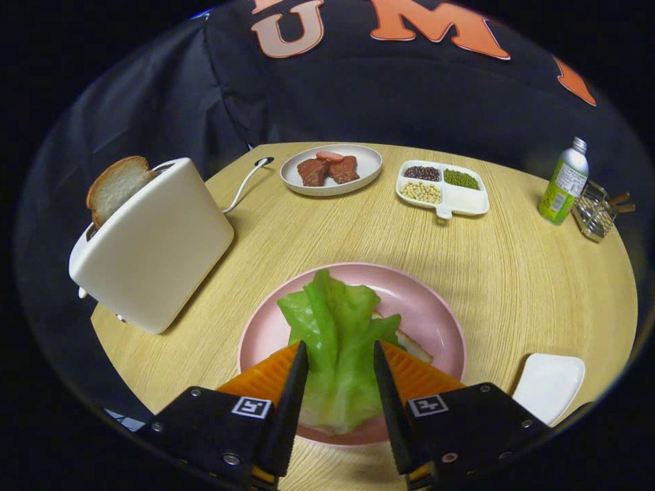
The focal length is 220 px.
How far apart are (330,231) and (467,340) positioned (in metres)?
0.24

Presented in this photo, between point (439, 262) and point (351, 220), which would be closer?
point (439, 262)

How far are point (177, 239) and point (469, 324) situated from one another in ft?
1.15

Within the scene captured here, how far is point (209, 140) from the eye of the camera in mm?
793

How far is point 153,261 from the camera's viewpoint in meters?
0.20

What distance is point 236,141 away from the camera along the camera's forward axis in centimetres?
89.1

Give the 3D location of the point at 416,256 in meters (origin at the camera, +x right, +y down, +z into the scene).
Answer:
(0.113, 0.015, 0.268)

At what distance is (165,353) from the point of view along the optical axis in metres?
0.22

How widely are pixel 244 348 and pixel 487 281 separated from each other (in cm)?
28.3

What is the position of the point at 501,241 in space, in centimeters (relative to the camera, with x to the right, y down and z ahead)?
(25.4, -1.1, 25.6)

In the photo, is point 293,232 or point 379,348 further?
point 293,232

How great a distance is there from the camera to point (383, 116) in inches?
22.14

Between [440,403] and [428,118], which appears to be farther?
[428,118]

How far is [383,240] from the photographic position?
29.6 centimetres

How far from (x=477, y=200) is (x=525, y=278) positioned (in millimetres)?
168

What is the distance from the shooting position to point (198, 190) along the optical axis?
0.24m

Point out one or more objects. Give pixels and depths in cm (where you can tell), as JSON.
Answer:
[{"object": "bread", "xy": [411, 346], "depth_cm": 16.8}, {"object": "leafy greens", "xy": [335, 307]}, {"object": "pink plate", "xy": [430, 314], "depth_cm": 19.1}, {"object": "green bottle", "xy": [563, 183]}]

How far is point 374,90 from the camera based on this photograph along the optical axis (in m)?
0.50
